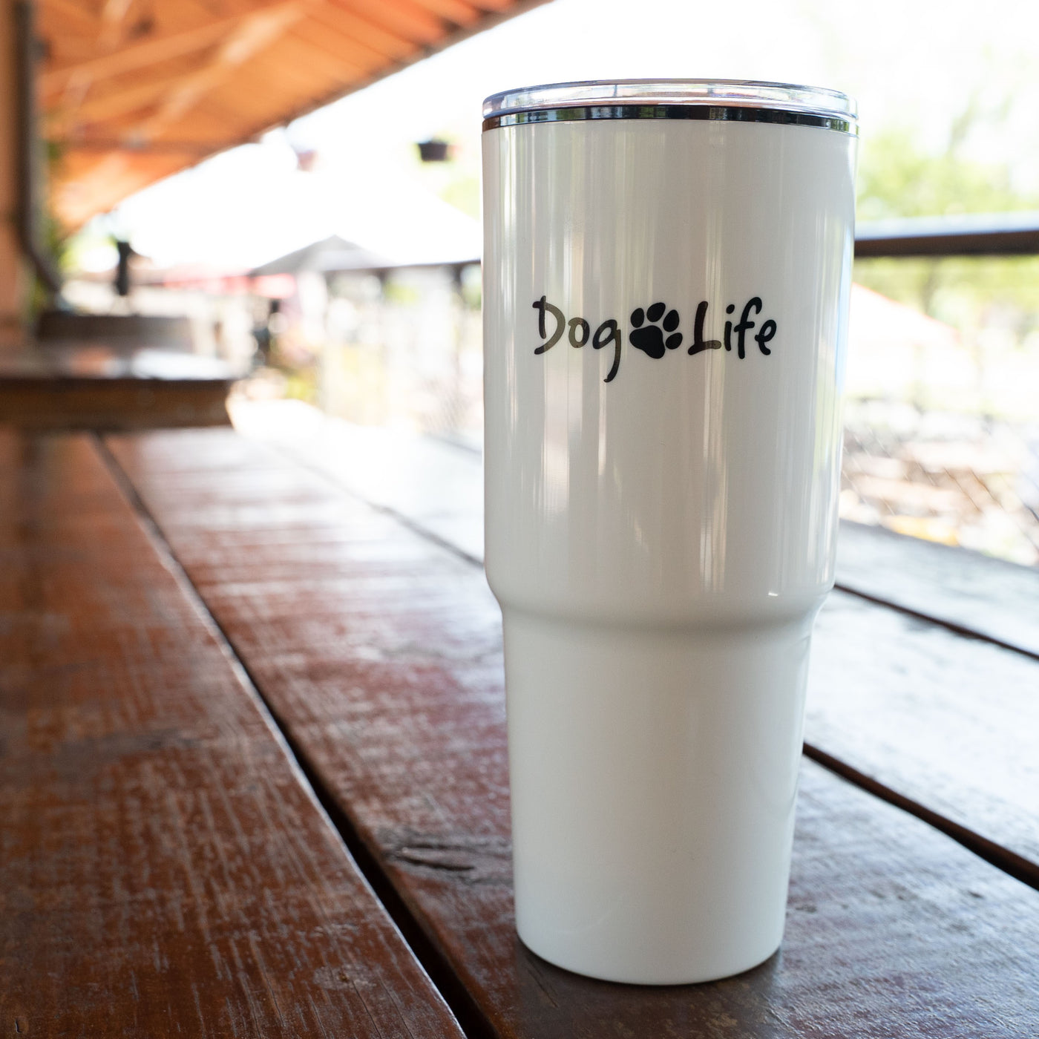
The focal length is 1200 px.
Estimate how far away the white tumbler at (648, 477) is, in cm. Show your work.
Opposite edges: (665, 79), (665, 983)
Real size ≈ 21.4 cm
Size in the image = 983 − 79 = 904 px
Depth = focal length × real size / size in the image = 1200 × 21.4 / 904 = 28.4 cm
